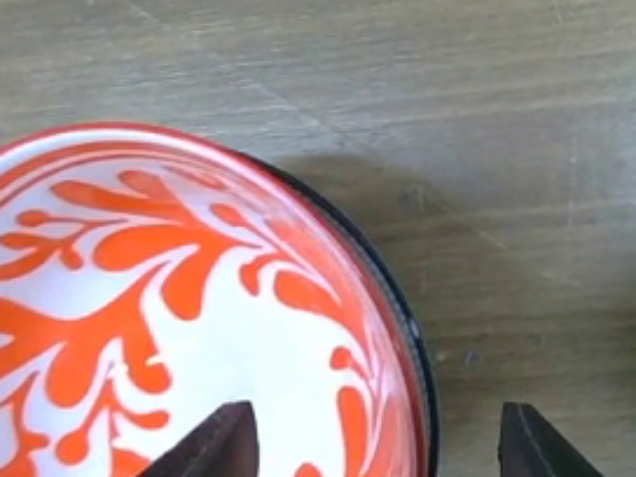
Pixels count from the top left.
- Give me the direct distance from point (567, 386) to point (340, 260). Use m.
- Approximately 0.096 metres
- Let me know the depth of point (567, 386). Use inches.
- Approximately 8.6 inches
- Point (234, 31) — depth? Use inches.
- Approximately 9.5 inches
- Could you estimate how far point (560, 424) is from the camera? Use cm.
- Approximately 22.0 centimetres
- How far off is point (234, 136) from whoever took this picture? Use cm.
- Approximately 24.1 centimetres
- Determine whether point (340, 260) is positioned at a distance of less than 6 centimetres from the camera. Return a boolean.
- False
